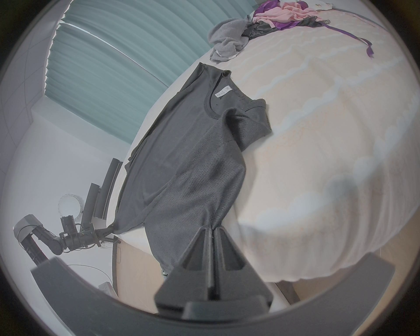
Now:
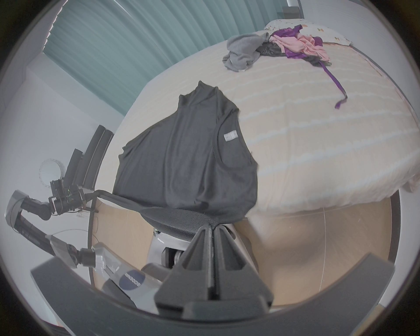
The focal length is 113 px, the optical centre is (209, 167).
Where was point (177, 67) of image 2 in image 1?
[171, 86]
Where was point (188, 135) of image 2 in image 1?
[173, 149]
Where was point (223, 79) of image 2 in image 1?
hidden
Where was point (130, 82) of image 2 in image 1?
[134, 113]
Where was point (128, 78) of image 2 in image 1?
[131, 109]
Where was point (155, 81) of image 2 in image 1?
[154, 105]
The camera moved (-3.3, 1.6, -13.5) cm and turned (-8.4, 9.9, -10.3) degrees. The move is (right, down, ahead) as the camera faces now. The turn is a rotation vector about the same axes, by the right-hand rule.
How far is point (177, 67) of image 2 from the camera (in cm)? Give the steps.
Same point in image 1: (171, 86)
Lens distortion: too large to triangulate
Depth ≈ 83.0 cm
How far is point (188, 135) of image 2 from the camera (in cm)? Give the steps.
Same point in image 1: (173, 149)
Lens distortion: small
With the camera's turn undone = (173, 149) rotated by (8.4, -9.9, 10.3) degrees = (154, 121)
Shift in x = 154 − 188 = -34 px
Pixels from centre = 154 − 209 = -55 px
Depth = (focal length × move right − pixels from centre × move ahead) ÷ shift = (113 × (-3.3) − (-55) × (-13.5)) ÷ (-34) = (-372.9 − 742.5) ÷ (-34) = -1115.4 ÷ (-34) = 32.8 cm
